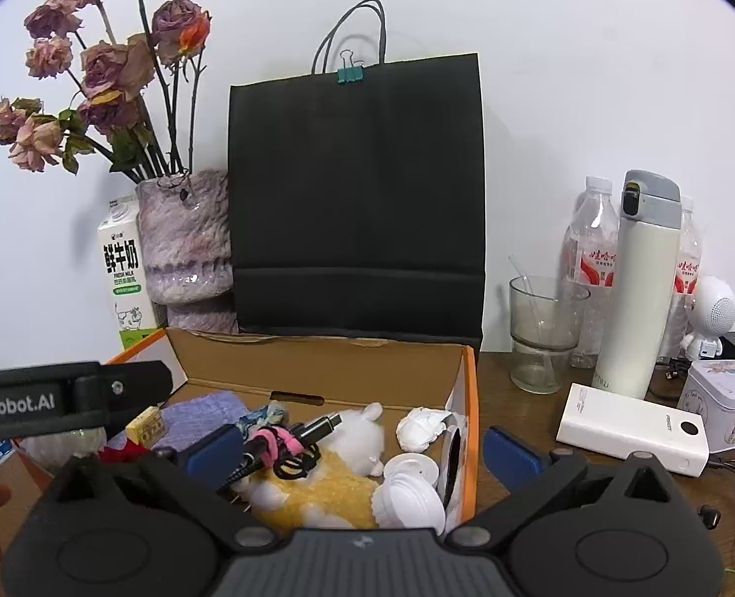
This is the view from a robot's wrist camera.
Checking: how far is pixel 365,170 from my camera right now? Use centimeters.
about 32.4 cm
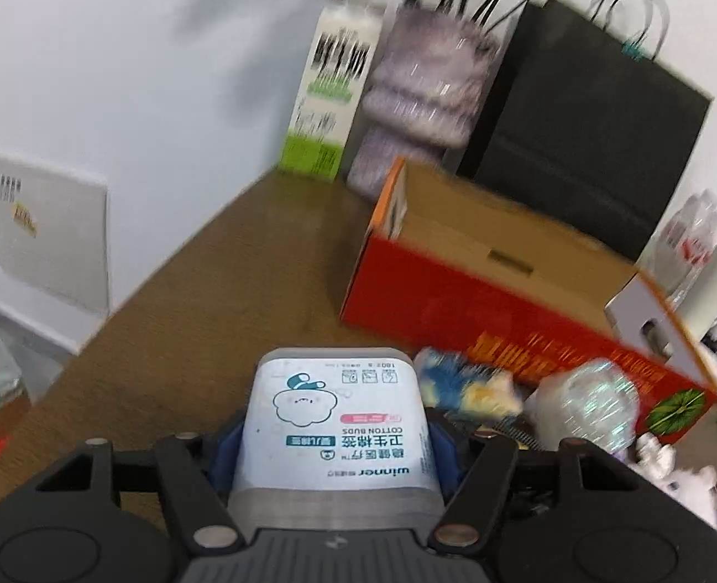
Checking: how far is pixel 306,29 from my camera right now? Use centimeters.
about 48.6 cm
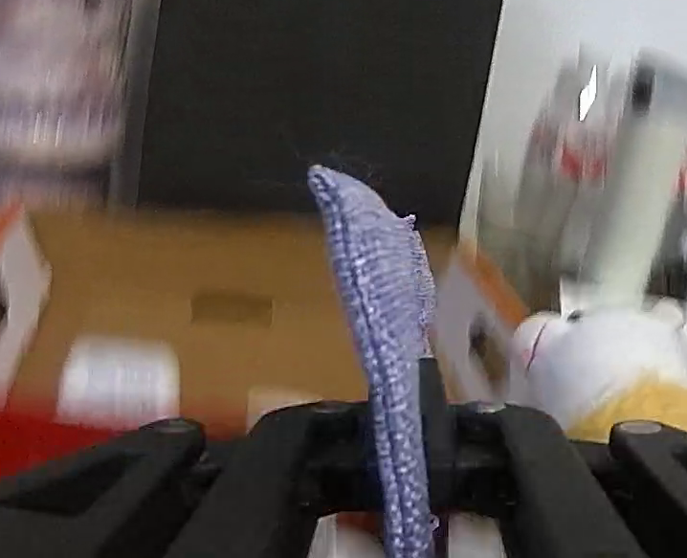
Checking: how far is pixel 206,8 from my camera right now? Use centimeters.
about 47.6 cm
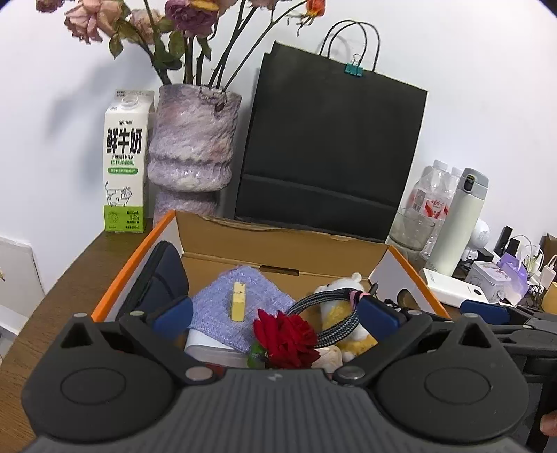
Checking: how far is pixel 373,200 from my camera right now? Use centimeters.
about 38.8 cm
